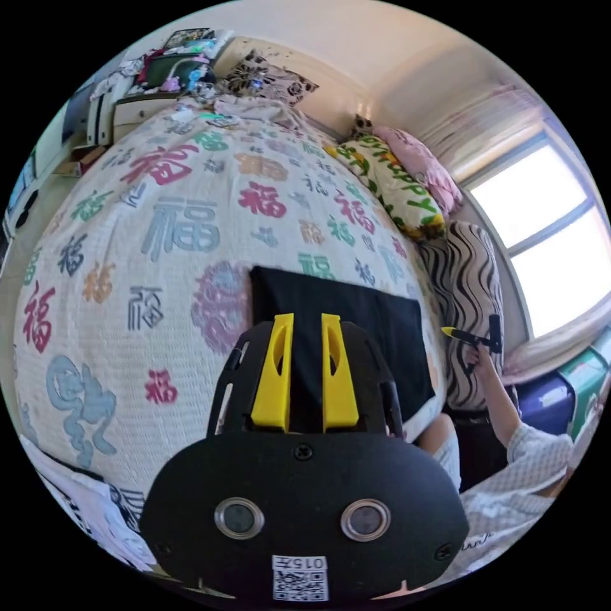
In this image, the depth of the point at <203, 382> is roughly 27.3 cm.
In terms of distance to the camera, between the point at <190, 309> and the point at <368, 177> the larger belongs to the point at <368, 177>.
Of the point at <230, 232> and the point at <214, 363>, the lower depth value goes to the point at <214, 363>.
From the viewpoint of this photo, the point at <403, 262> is 94.3 cm away.
